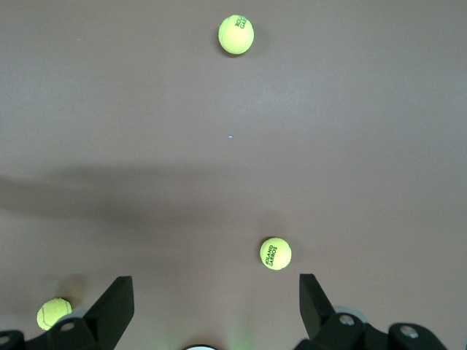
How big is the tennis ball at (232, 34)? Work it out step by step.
True span ≈ 6.6 cm
Edge pixels: (218, 34), (253, 34)
Apparent span = 253 − 218 = 35 px
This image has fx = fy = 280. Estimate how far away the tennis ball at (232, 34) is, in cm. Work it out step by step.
Distance = focal length × true span / apparent span = 280 × 6.6 / 35 = 52.8 cm
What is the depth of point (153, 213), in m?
0.635
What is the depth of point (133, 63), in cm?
57.7
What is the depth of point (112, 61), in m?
0.575
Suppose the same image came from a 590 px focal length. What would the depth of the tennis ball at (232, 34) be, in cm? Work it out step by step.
Distance = focal length × true span / apparent span = 590 × 6.6 / 35 = 111.3 cm
